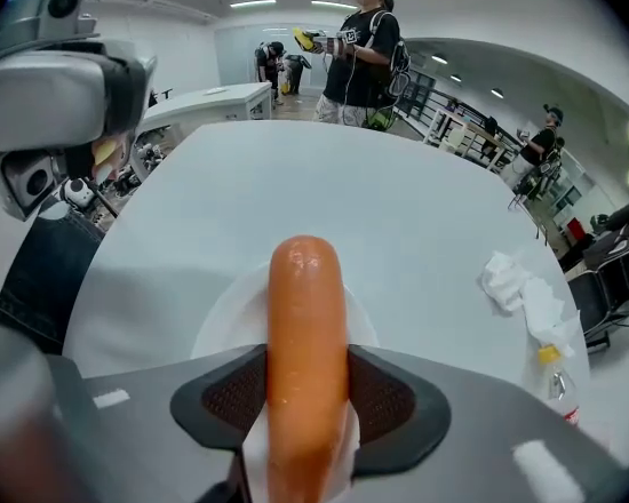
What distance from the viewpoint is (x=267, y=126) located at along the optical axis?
0.337 meters

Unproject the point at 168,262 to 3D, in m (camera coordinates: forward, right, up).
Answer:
(0.135, -0.139, -0.009)

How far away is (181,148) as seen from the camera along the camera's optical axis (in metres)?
0.268

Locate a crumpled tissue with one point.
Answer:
(520, 295)

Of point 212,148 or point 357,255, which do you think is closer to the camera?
point 357,255

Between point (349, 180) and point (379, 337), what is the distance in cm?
20.3

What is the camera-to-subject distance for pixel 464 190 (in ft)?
0.941

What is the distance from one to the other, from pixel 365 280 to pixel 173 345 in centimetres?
16.5

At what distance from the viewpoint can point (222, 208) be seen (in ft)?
0.590

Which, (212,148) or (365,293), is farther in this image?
(212,148)

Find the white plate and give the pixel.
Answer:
(224,317)

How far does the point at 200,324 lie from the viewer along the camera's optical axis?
111mm

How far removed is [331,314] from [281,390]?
5.2cm

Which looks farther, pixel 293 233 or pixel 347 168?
pixel 347 168

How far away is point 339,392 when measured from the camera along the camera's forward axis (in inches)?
3.22

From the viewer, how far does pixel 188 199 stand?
185 millimetres

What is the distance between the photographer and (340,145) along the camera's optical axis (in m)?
0.304

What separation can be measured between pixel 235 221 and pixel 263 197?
4.7 cm

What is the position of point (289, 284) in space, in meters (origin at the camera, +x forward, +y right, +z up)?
(0.099, -0.014, -0.019)
